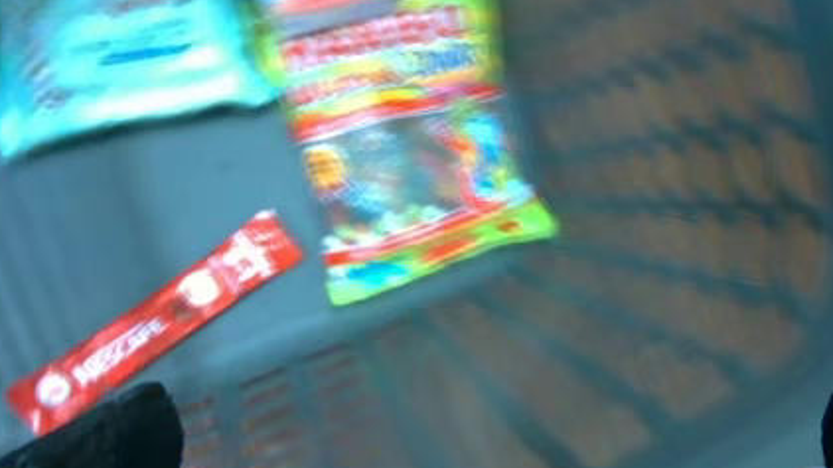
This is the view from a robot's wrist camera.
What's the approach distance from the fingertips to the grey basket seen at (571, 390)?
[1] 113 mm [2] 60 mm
1
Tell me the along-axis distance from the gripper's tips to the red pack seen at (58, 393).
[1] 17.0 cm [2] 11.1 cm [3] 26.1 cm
1
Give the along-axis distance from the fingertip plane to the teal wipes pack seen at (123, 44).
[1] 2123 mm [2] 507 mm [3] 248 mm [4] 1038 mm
3
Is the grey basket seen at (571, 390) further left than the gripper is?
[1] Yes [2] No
2
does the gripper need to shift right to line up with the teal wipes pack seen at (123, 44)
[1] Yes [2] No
2
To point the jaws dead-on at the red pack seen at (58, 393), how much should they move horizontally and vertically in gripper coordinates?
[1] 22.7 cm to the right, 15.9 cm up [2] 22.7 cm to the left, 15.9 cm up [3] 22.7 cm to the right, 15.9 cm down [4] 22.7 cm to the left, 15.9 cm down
4
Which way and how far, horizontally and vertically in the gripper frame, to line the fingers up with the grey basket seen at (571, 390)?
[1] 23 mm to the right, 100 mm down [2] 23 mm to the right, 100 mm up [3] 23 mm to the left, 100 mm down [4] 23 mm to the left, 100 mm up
1
